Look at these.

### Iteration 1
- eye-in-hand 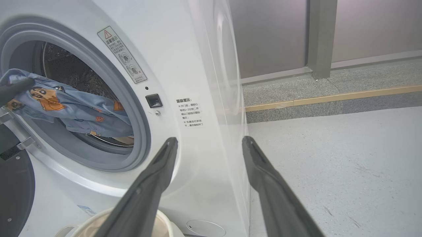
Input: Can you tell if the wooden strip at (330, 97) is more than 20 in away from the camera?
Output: yes
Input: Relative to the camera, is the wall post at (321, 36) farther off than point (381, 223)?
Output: yes
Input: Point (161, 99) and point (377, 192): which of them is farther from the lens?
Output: point (377, 192)

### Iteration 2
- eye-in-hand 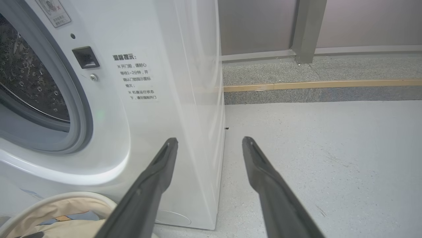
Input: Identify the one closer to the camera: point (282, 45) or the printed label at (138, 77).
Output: printed label at (138, 77)
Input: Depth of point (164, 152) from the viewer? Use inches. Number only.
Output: 3.7
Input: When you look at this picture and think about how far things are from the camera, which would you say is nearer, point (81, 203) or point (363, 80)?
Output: point (81, 203)
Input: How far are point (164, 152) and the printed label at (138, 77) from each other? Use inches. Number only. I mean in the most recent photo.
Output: 3.9
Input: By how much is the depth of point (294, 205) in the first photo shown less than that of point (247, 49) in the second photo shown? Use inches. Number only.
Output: 39.5
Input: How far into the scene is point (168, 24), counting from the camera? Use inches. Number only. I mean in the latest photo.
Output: 5.6
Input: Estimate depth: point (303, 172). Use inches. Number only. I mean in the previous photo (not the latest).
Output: 24.6
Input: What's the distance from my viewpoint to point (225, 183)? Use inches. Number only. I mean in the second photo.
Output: 22.0
